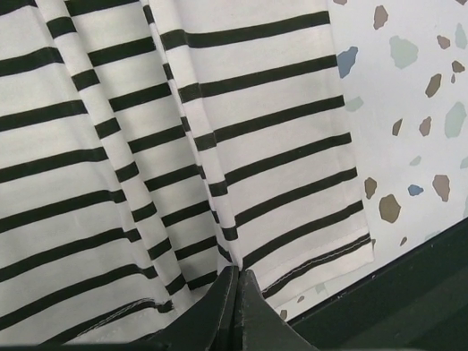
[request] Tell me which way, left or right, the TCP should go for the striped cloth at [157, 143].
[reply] left
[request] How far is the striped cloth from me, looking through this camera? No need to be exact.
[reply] Depth: 0.16 m.
